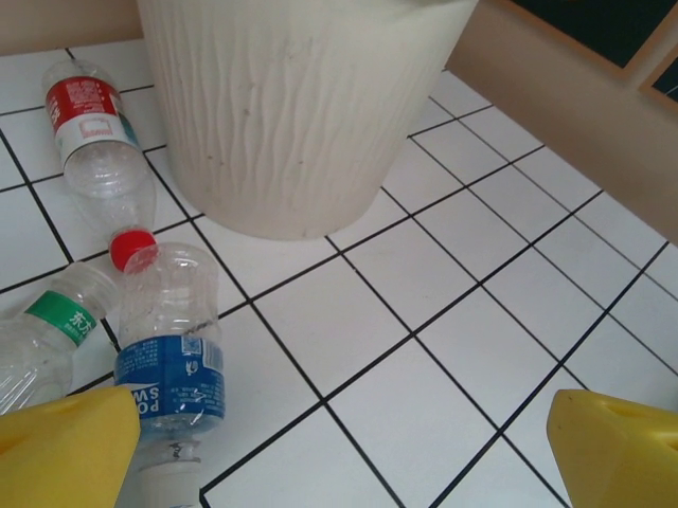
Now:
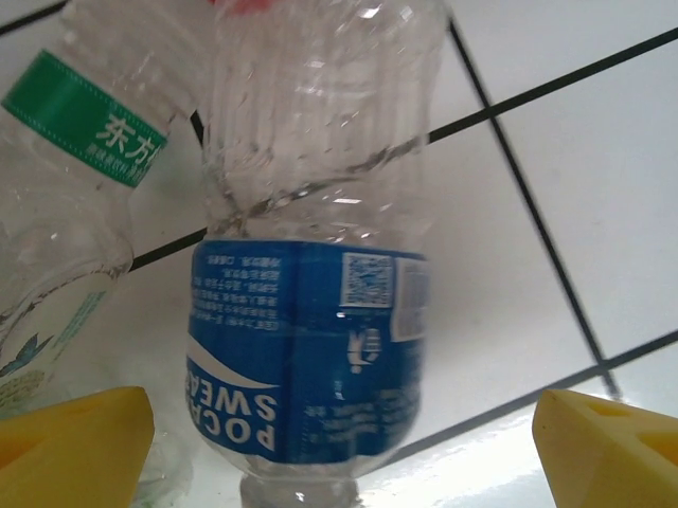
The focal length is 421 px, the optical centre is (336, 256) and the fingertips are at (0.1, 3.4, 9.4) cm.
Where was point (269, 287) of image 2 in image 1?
[154, 350]
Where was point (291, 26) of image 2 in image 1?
[155, 272]
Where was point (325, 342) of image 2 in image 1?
[176, 365]
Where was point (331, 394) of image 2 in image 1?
[180, 382]
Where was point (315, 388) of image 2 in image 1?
[173, 381]
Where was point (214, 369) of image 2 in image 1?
[132, 387]
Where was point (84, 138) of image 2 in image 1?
[64, 321]
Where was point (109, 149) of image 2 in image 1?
[73, 326]
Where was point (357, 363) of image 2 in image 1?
[189, 372]
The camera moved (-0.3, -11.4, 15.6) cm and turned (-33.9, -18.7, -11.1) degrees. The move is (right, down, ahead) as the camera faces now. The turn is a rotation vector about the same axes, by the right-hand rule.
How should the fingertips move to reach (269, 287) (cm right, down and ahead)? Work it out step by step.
Same point in image 1: (154, 350)
Lens distortion: small
With the camera's turn undone = (154, 350) rotated by (33.9, 18.7, 11.1) degrees = (308, 70)
Disparity in y = 70 − 287 = -217 px
Pixels from centre = 70 − 256 = -186 px
Depth = (focal length × move down − pixels from centre × move ahead) / disparity = (421 × (-11.4) − (-186) × 15.6) / (-217) = (-4799.4 − (-2901.6)) / (-217) = -1897.8 / (-217) = 8.7 cm
Right of the camera = (x − centre x) × depth / focal length = (269 − 336) × 8.7 / 421 = -1.4 cm
Down from the camera = (y − centre y) × depth / focal length = (287 − 256) × 8.7 / 421 = 0.6 cm
From the fingertips = (right, down, depth) − fingertips = (-1.4, 0.6, 8.7) − (0.1, 3.4, 9.4) = (-1.5, -2.8, -0.7) cm
Would closing now pinch that exact spot? no
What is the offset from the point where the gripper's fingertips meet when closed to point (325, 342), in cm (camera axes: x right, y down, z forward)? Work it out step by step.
Same point in image 1: (176, 365)
Lens distortion: small
With the camera's turn undone = (176, 365) rotated by (33.9, 18.7, 11.1) degrees = (327, 89)
Disparity in y = 89 − 342 = -253 px
Pixels from centre = 89 − 256 = -167 px
Depth = (focal length × move down − pixels from centre × move ahead) / disparity = (421 × (-11.4) − (-167) × 15.6) / (-253) = (-4799.4 − (-2605.2)) / (-253) = -2194.2 / (-253) = 8.7 cm
Right of the camera = (x − centre x) × depth / focal length = (325 − 336) × 8.7 / 421 = -0.2 cm
Down from the camera = (y − centre y) × depth / focal length = (342 − 256) × 8.7 / 421 = 1.8 cm
From the fingertips = (right, down, depth) − fingertips = (-0.2, 1.8, 8.7) − (0.1, 3.4, 9.4) = (-0.3, -1.6, -0.7) cm
Would closing now pinch that exact spot? maybe
